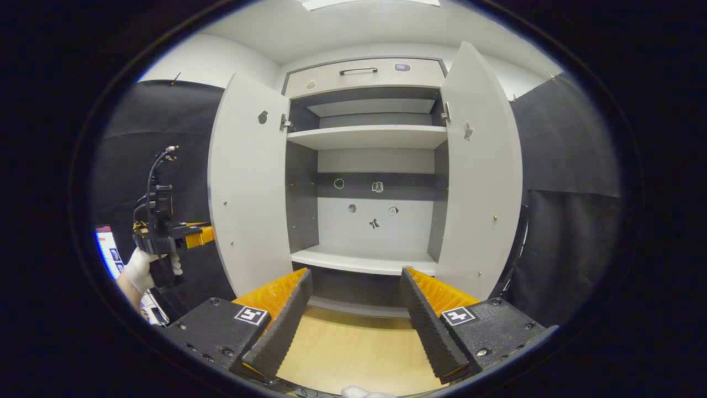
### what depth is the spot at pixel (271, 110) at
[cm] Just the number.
31

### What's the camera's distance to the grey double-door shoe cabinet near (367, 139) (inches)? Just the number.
16

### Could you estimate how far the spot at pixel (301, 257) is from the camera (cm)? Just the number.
42

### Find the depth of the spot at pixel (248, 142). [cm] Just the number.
27

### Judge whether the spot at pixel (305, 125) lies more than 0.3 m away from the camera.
Yep

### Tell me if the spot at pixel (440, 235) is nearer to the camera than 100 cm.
Yep

